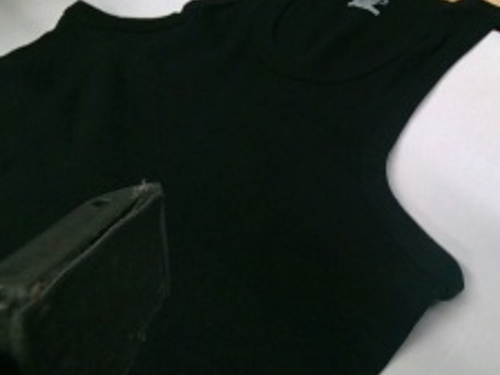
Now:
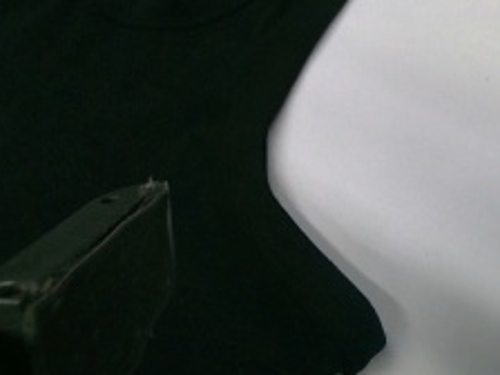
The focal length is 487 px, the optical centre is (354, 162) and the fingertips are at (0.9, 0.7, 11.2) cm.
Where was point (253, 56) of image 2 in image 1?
[374, 109]
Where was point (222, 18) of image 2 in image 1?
[350, 80]
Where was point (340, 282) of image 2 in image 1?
[435, 246]
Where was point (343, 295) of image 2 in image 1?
[439, 254]
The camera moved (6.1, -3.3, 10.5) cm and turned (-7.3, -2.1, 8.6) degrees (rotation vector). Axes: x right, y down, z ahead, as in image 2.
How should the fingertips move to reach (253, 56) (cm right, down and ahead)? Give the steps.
Match in image 1: (374, 109)
Lens distortion: small
With the camera's turn undone = (374, 109) rotated by (7.3, 2.1, -8.6) degrees = (379, 41)
Disparity in x = 379 - 253 = 126 px
Pixels from centre = 379 - 354 = 25 px
Depth = (focal length · move right - pixels from centre · move ahead) / disparity = (487 · 6.1 - 25 · 10.5) / 126 = (2970.7 - 262.5) / 126 = 2708.2 / 126 = 21.5 cm
Right of the camera = (x - centre x) · depth / focal length = (253 - 354) · 21.5 / 487 = -4.5 cm
Down from the camera = (y - centre y) · depth / focal length = (56 - 162) · 21.5 / 487 = -4.7 cm
Offset = (right, down, depth) - fingertips = (-4.5, -4.7, 21.5) - (0.9, 0.7, 11.2) = (-5.4, -5.4, 10.3) cm
Between the fingers? no
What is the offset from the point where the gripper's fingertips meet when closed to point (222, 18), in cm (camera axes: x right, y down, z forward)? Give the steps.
Match in image 1: (350, 80)
Lens distortion: small
With the camera's turn undone = (350, 80) rotated by (7.3, 2.1, -8.6) degrees = (351, 15)
Disparity in x = 351 - 222 = 129 px
Pixels from centre = 351 - 354 = -3 px
Depth = (focal length · move right - pixels from centre · move ahead) / disparity = (487 · 6.1 - (-3) · 10.5) / 129 = (2970.7 - (-31.5)) / 129 = 3002.2 / 129 = 23.3 cm
Right of the camera = (x - centre x) · depth / focal length = (222 - 354) · 23.3 / 487 = -6.3 cm
Down from the camera = (y - centre y) · depth / focal length = (18 - 162) · 23.3 / 487 = -6.9 cm
Offset = (right, down, depth) - fingertips = (-6.3, -6.9, 23.3) - (0.9, 0.7, 11.2) = (-7.2, -7.6, 12.1) cm
Between the fingers? no
